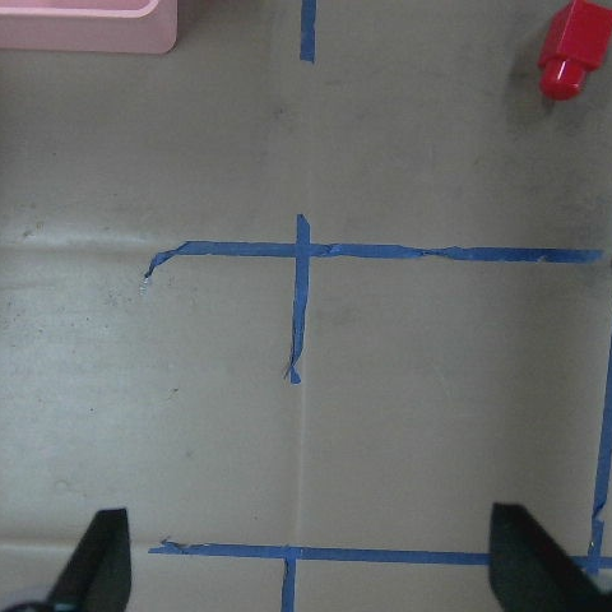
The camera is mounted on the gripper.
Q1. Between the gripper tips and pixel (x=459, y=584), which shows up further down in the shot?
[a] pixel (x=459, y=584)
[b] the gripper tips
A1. [a]

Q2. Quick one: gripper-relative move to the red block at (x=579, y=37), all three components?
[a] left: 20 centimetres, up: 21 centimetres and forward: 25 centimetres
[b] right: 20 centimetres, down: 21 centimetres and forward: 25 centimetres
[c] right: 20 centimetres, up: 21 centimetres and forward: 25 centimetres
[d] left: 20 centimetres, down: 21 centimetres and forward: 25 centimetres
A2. [c]

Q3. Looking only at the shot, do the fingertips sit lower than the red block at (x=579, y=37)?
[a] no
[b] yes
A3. [b]

